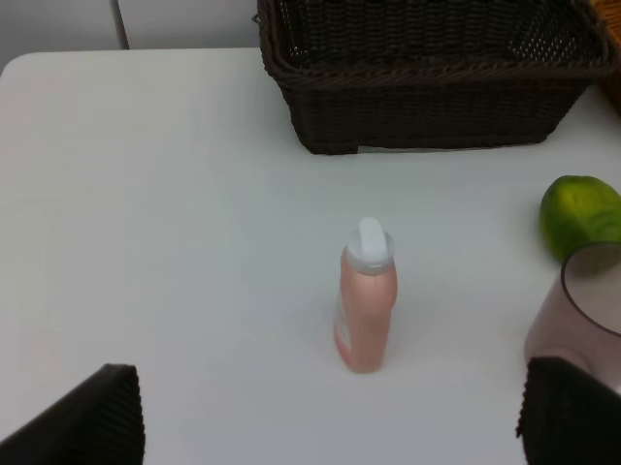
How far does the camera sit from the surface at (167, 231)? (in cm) 48 cm
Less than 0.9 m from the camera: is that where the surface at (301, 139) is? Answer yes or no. yes
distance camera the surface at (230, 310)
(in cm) 43 cm
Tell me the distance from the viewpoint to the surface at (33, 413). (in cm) 38 cm
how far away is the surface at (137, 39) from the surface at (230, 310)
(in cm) 38 cm
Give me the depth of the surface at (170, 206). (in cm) 49 cm
